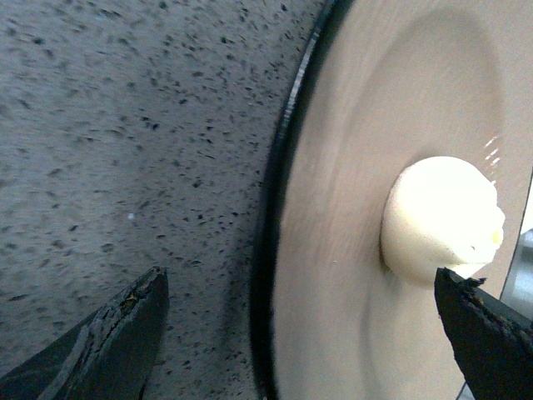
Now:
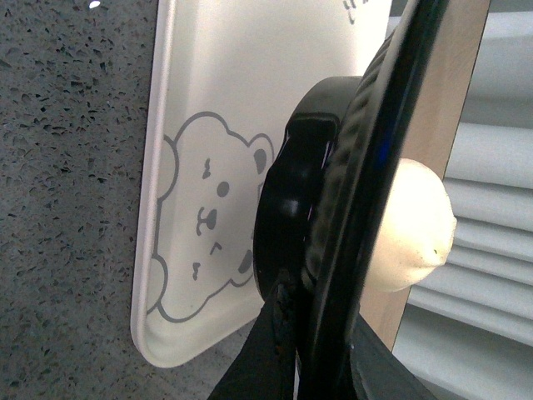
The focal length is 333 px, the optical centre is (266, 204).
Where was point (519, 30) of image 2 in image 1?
out of view
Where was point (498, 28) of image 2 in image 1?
out of view
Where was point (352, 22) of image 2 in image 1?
out of view
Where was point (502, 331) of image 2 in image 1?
out of view
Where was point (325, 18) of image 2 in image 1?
out of view
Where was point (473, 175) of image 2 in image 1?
out of view
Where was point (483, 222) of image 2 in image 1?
out of view
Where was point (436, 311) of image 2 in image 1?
out of view
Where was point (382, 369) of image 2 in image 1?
on the gripper
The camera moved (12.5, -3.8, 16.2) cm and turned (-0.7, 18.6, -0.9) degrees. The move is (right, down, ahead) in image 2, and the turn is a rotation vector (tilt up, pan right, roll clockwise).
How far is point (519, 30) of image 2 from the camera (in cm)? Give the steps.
Match in image 1: out of view, so can't triangulate
Estimated depth ~ 29.3 cm
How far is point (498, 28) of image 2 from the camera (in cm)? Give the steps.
Match in image 1: out of view, so can't triangulate
Estimated depth ~ 30.3 cm
